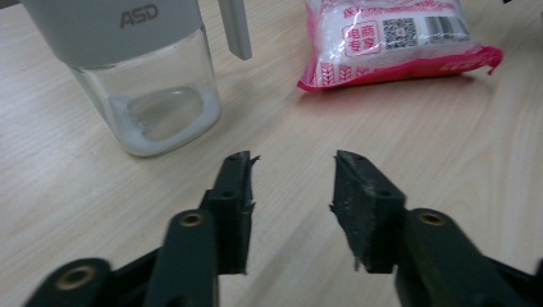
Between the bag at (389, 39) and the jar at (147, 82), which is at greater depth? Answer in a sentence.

The bag lies farther out.

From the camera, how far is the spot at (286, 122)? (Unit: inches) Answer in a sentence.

That's 7.8 inches.

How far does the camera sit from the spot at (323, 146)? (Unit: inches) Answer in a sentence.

That's 7.2 inches.

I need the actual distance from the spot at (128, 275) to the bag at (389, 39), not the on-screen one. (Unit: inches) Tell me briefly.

Looks like 8.1 inches.

